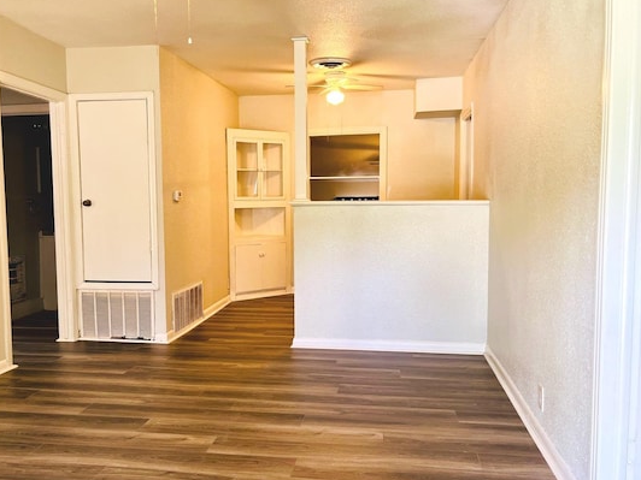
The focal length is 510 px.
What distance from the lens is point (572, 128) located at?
2083mm

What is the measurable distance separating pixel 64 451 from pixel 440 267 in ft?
9.16

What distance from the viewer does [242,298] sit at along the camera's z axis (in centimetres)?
613

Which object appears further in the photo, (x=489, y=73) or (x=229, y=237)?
(x=229, y=237)

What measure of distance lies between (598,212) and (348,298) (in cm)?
246

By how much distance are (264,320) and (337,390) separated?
6.61 ft

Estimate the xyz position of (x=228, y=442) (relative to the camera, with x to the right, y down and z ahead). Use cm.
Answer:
(-45, 100, 247)

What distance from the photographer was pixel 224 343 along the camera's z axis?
4246 mm

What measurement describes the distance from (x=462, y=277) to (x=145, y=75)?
3.03 meters

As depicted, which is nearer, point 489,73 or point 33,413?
point 33,413

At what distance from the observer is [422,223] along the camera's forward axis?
156 inches

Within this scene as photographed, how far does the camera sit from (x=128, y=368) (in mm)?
3593

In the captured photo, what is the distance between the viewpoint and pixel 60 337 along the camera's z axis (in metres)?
4.32

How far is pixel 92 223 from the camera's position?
14.0 ft

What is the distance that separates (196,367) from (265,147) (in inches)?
135

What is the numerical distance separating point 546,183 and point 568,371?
0.85m

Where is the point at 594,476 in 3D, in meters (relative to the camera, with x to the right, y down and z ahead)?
(0.95, 0.82, 1.80)

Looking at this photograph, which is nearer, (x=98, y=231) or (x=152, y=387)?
(x=152, y=387)

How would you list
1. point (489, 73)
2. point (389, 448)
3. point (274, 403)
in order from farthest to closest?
1. point (489, 73)
2. point (274, 403)
3. point (389, 448)

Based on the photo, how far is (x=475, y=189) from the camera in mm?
4541

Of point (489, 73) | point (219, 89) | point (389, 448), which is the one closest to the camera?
point (389, 448)

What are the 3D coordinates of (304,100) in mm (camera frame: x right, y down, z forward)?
(-135, -1134, 4116)

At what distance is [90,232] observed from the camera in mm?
4269
